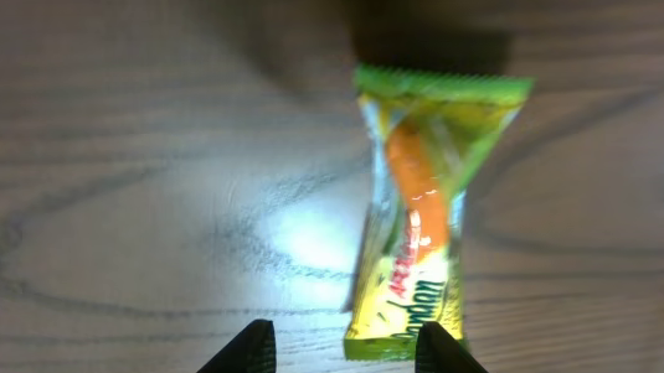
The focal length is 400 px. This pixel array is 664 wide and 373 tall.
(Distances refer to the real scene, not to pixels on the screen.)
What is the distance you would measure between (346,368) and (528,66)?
16.1 cm

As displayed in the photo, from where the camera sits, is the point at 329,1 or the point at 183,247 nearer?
the point at 329,1

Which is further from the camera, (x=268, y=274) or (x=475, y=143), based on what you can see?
(x=268, y=274)

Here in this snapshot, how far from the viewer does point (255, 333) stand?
0.083 metres

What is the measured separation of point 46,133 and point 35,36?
35 millimetres

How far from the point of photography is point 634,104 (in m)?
0.156

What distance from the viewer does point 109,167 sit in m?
0.161

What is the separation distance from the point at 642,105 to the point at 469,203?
0.252ft

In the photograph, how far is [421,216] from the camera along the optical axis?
0.139m

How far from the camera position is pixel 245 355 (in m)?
0.073

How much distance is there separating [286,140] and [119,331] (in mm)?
123

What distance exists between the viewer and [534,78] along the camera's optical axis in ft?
0.497

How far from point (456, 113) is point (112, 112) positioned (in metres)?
0.125

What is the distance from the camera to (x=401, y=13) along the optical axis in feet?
0.467

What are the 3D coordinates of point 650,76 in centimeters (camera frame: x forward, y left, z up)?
(15.2, -12.3, 4.3)

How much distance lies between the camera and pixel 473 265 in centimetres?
18.1

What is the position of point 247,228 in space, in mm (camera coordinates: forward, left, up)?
(171, 36, -18)

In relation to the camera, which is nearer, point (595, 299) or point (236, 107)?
point (236, 107)

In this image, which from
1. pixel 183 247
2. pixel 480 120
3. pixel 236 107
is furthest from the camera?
pixel 183 247

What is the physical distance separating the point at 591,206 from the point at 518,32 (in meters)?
0.083

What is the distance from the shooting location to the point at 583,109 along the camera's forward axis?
0.512 ft

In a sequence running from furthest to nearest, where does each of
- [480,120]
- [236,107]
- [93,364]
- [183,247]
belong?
[93,364]
[183,247]
[236,107]
[480,120]

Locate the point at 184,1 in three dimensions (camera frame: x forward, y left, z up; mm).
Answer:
(140, 50, 63)
